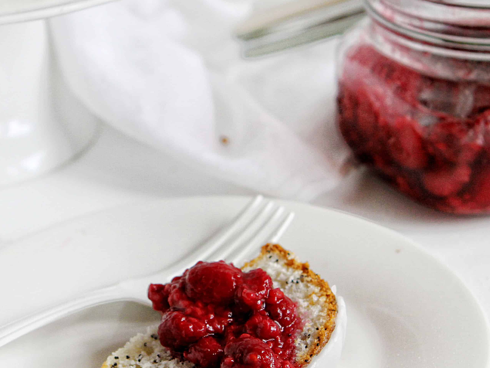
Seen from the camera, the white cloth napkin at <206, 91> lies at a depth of 57.5 cm.
